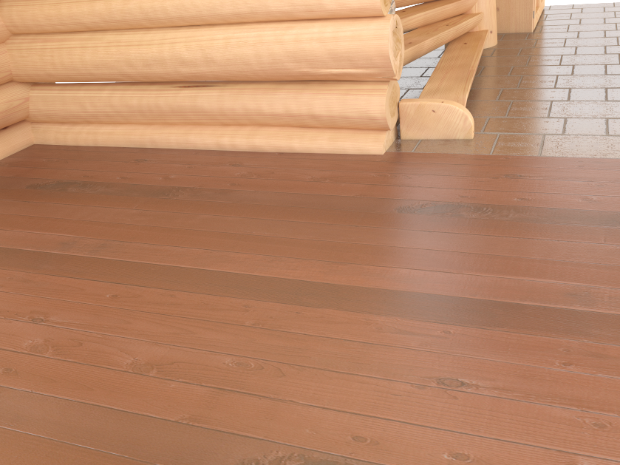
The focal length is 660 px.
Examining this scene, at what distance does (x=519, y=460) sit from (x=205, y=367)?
1.19m

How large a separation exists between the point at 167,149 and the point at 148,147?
20 centimetres

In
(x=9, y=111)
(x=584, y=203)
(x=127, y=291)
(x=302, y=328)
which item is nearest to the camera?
(x=302, y=328)

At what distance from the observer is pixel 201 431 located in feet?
7.24

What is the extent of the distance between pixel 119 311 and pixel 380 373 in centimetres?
127

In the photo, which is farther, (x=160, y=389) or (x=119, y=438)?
(x=160, y=389)

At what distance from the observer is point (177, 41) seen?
4.68m

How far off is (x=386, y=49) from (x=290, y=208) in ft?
3.96

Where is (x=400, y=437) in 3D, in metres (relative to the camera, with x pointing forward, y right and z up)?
(2.08, 0.29, -0.65)

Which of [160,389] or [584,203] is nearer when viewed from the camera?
[160,389]

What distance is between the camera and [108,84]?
17.2ft

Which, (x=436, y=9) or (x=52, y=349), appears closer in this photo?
(x=52, y=349)

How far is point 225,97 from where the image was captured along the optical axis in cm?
477

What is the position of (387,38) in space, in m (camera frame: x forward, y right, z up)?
(4.06, 0.48, 1.20)

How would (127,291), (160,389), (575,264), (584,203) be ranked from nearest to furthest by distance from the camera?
1. (160,389)
2. (575,264)
3. (127,291)
4. (584,203)

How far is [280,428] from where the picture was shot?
7.13 ft

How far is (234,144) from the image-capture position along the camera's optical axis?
480cm

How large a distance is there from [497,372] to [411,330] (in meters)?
0.40

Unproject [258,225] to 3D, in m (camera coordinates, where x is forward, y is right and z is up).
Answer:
(3.63, -0.29, 0.04)

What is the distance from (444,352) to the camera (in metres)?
2.44

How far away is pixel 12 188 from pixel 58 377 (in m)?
2.48

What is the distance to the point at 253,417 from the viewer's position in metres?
2.24

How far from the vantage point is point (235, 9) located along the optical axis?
4.40m
